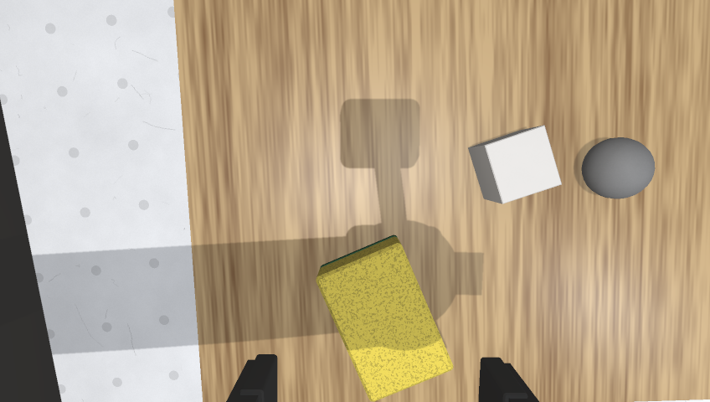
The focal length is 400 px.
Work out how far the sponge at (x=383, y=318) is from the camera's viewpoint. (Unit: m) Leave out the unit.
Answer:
0.258
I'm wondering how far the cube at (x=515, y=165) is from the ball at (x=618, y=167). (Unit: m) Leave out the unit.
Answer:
0.063
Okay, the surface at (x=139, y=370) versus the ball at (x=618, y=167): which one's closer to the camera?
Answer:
ball at (x=618, y=167)
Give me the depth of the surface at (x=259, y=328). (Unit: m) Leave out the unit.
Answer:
0.293
